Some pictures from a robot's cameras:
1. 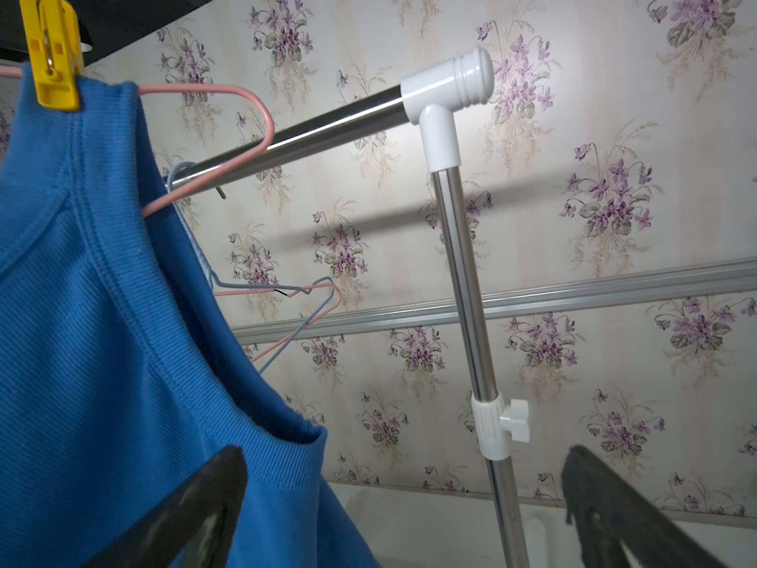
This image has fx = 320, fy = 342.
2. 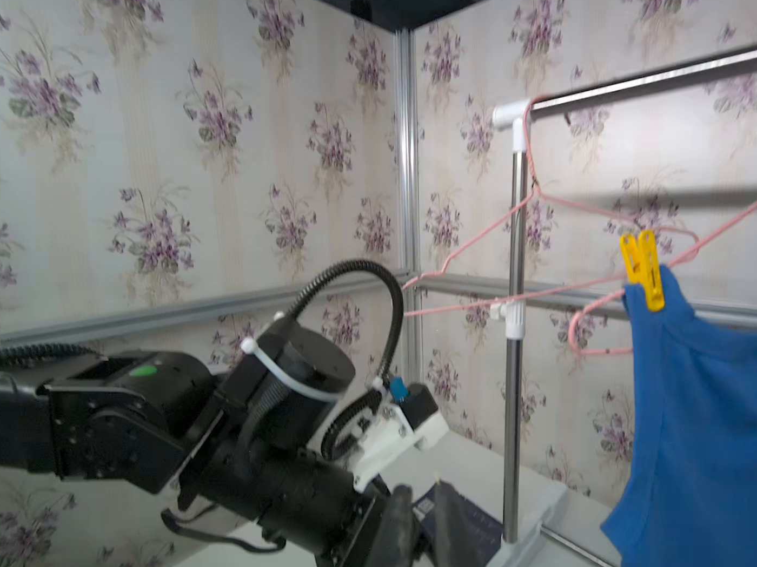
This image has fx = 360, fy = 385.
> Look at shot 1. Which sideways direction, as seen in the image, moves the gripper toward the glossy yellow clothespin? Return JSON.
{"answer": "left"}
